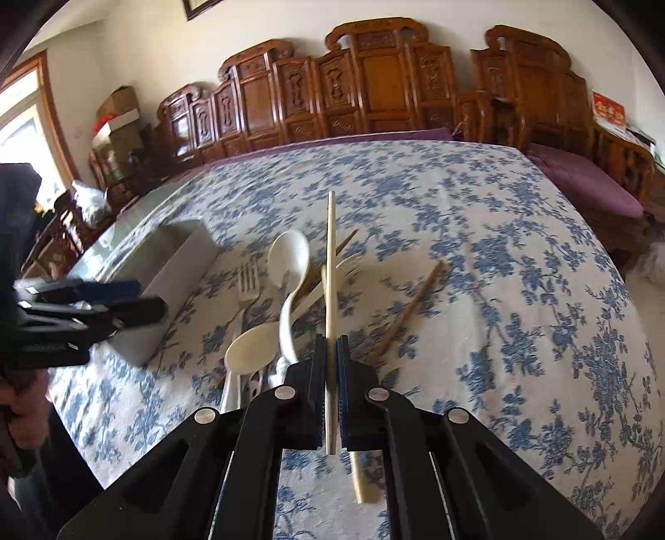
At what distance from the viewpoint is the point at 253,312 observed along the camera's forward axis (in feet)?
0.791

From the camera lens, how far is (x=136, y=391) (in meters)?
0.191

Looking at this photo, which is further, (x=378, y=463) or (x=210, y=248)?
(x=210, y=248)

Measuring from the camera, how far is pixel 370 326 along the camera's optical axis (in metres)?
0.205

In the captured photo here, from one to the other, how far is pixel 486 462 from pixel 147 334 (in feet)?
0.954

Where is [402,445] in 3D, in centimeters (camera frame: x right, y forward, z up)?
(1.8, 5.3, -4.2)

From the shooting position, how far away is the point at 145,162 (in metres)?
1.417

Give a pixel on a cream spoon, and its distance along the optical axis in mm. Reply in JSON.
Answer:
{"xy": [249, 350], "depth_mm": 188}

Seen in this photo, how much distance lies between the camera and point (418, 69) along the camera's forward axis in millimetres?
849

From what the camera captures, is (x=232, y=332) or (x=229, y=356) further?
(x=232, y=332)

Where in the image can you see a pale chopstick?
(331,265)

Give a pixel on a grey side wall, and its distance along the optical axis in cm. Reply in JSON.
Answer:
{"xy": [174, 282], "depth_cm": 25.7}

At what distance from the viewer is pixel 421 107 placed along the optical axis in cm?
95.5

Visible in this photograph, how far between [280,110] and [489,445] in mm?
1516

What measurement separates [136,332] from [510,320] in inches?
13.82

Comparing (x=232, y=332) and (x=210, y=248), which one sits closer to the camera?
(x=232, y=332)

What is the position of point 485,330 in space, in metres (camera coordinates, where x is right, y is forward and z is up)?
(0.124, 0.176, -0.040)

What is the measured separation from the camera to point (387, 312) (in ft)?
0.693

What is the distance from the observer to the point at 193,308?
0.264 meters

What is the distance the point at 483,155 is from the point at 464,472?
23.25 inches
